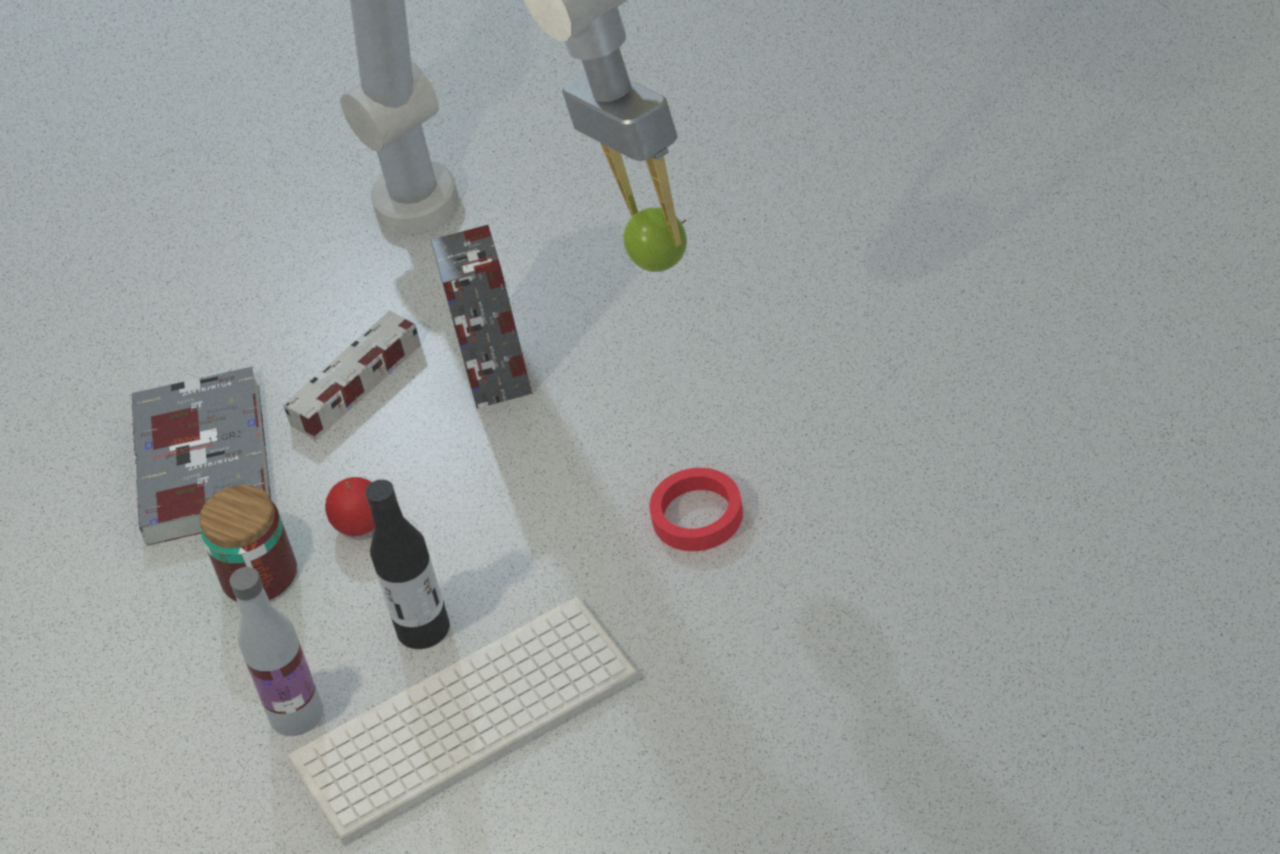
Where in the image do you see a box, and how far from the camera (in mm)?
(352, 375), 3283 mm

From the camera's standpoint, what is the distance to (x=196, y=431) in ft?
10.707

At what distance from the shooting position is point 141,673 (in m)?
3.072

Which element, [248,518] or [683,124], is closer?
[248,518]

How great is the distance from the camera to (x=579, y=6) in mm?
2791

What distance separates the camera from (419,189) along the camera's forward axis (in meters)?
3.464

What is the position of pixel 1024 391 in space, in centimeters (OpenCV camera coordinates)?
(43.6, -4.0, 317.0)

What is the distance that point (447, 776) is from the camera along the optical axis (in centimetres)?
290.3

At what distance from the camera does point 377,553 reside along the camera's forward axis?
2.939 m

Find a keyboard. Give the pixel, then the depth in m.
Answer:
(461, 718), 2.947 m

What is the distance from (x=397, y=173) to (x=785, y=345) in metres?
0.544

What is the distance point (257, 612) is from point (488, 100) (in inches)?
40.14

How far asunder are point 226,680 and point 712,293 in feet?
2.474

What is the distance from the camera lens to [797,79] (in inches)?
141.17

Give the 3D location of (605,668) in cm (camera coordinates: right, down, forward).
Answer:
(-3.7, 25.7, 296.9)

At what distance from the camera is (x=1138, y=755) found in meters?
2.817

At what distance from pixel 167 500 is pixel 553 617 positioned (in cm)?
49.5

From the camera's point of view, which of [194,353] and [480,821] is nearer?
[480,821]
